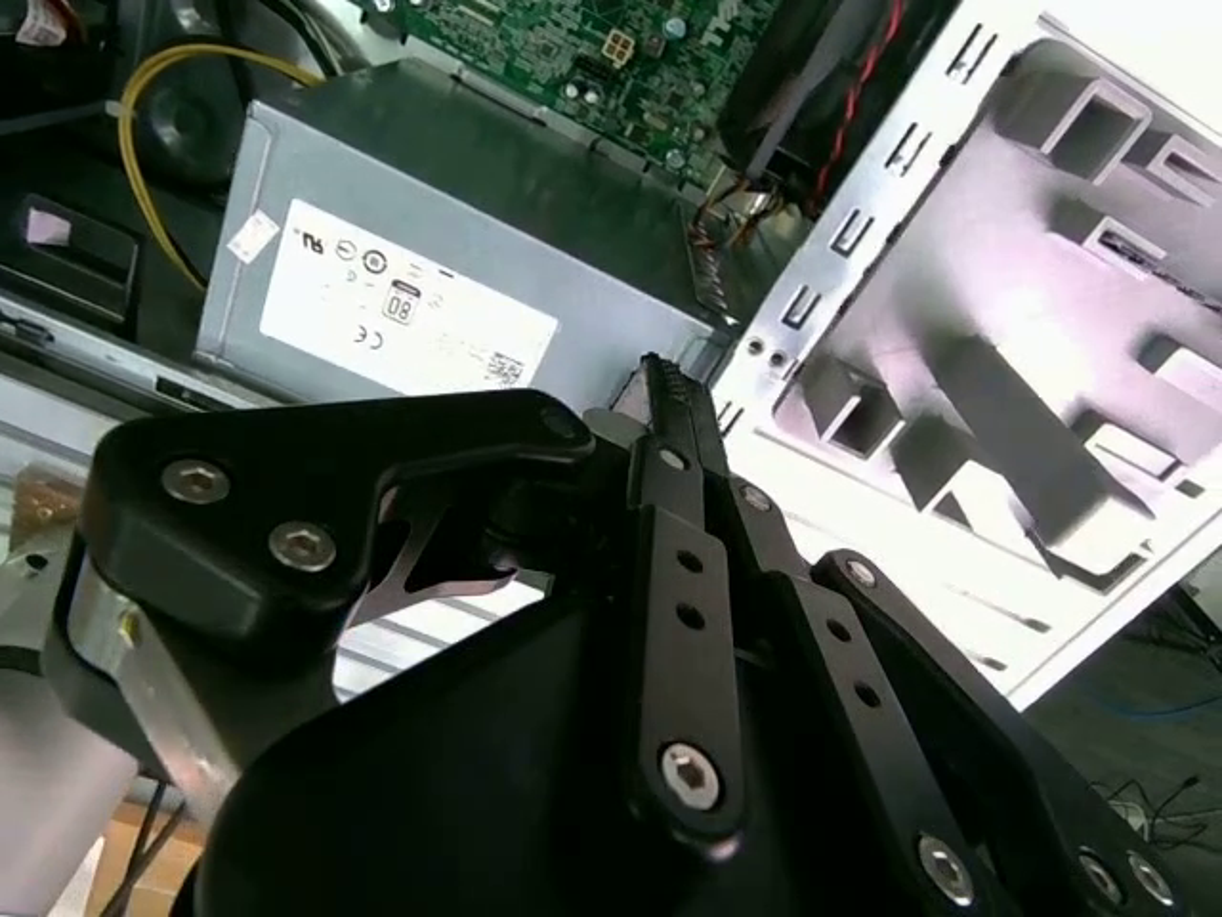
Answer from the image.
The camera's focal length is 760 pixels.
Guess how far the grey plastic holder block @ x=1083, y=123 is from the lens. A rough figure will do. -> ~0.30m
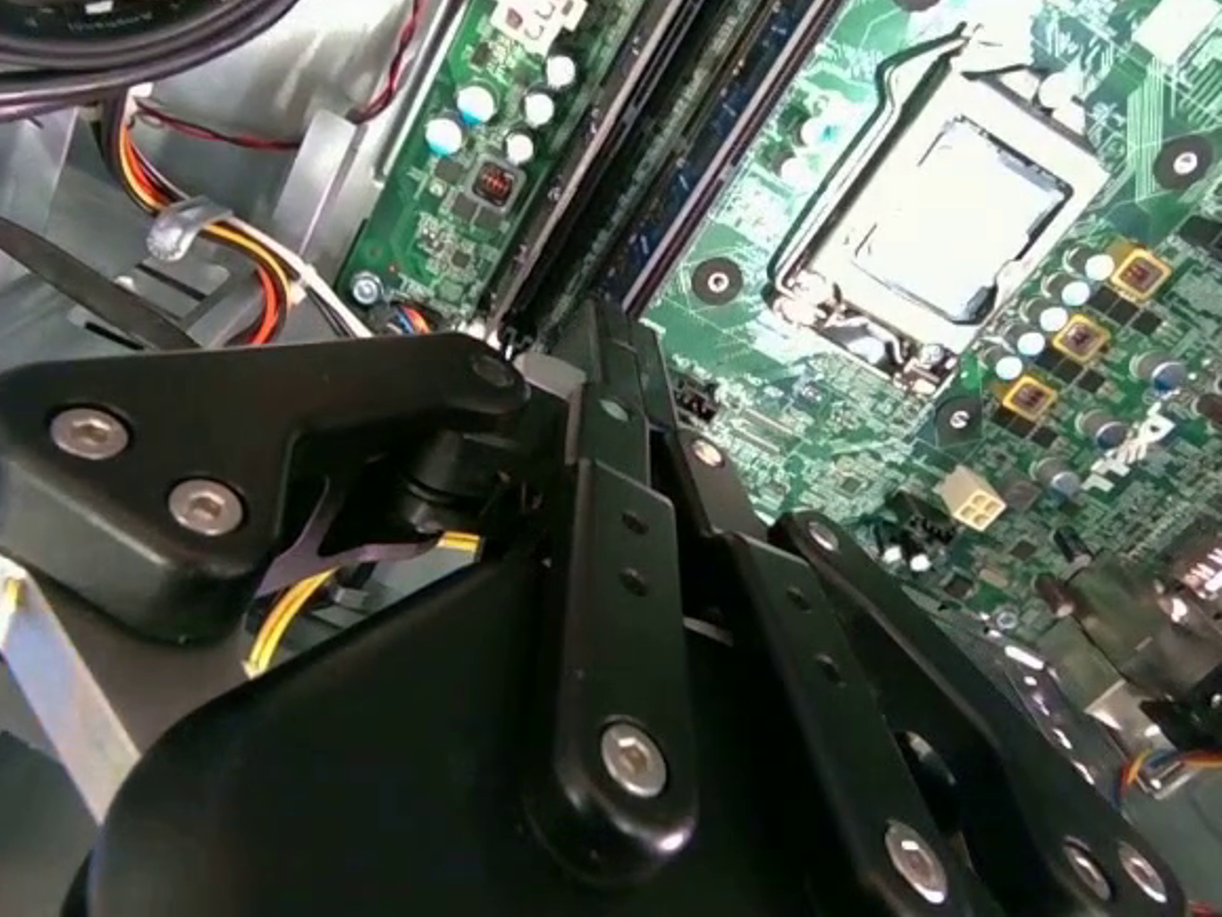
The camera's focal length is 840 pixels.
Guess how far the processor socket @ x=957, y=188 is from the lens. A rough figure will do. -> ~0.19m
